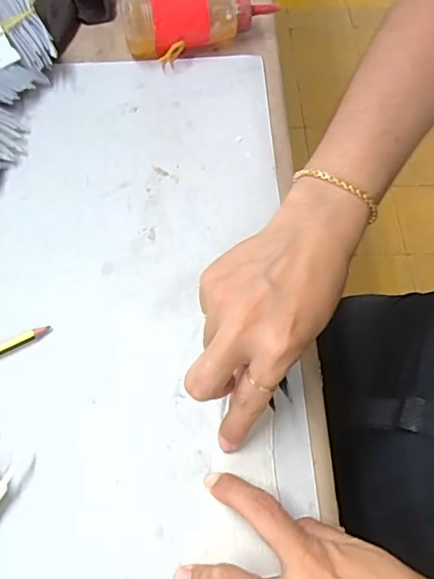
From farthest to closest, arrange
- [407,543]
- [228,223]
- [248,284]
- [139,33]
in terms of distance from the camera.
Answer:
1. [139,33]
2. [228,223]
3. [407,543]
4. [248,284]

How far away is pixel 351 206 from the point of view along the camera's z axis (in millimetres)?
307

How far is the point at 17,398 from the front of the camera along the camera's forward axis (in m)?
0.338

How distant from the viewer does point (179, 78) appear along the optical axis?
451 millimetres

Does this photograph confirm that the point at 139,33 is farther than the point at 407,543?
Yes

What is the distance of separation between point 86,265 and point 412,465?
0.257 m

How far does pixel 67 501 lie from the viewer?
0.315m

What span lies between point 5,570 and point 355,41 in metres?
1.553

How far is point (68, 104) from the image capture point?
439 millimetres

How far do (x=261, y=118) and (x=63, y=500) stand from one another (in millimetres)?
321

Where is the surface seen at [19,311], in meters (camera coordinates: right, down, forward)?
(-0.136, 0.015, 0.360)

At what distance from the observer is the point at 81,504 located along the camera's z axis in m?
0.314

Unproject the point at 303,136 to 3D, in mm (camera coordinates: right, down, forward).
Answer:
(234, -414, 1393)

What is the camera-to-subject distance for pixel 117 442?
1.087ft

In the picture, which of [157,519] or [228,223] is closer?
[157,519]

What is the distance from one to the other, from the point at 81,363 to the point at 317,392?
0.156 m

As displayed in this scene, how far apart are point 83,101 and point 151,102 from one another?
59 mm

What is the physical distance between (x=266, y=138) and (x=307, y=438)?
238 millimetres

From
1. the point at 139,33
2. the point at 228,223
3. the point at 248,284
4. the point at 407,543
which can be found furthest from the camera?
the point at 139,33

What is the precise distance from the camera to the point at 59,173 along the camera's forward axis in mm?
412

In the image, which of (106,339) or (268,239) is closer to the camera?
(268,239)

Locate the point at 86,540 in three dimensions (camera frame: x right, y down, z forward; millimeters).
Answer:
(-74, 142, 307)

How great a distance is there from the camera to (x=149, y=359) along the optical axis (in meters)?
0.353
